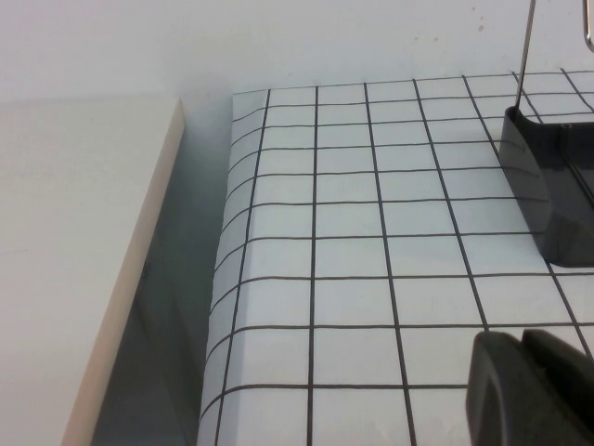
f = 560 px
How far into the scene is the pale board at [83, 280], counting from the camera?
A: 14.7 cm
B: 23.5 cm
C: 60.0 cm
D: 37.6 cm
D
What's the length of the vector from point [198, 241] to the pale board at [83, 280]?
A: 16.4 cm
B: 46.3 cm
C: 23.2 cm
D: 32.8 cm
D
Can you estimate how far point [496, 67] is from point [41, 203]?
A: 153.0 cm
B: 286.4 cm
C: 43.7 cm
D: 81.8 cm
C
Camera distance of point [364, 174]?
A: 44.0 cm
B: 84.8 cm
A
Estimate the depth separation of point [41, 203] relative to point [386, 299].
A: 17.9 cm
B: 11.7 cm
B
